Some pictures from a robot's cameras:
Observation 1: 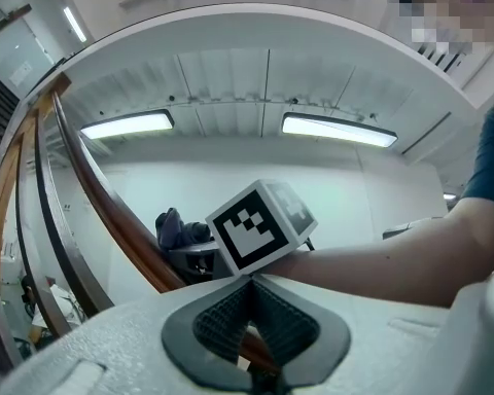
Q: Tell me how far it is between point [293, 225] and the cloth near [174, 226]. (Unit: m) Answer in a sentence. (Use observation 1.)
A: The 3D distance between point [293, 225] and the cloth near [174, 226] comes to 0.17 m.
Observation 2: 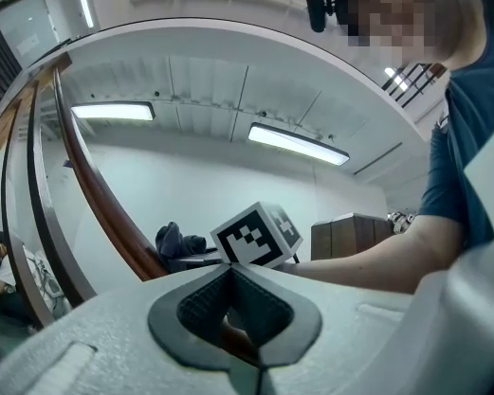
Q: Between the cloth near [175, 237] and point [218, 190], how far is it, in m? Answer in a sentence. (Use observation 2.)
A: As the crow flies, point [218, 190] to the cloth near [175, 237] is 1.46 m.
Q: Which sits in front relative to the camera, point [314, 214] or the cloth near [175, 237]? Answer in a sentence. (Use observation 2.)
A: Comparing point [314, 214] with the cloth near [175, 237], the nearer to the camera is the cloth near [175, 237].
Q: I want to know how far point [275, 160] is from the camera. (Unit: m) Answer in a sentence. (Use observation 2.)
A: The estimated depth of point [275, 160] from the camera is 1.96 m.
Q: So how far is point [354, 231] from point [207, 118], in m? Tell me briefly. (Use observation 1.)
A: As the crow flies, point [354, 231] to point [207, 118] is 2.06 m.
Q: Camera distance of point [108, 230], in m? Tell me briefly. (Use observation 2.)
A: The z-distance from the camera to point [108, 230] is 0.19 m.
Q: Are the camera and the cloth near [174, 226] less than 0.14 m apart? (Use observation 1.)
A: Nope
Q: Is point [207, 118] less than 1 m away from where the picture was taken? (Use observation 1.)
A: Nope
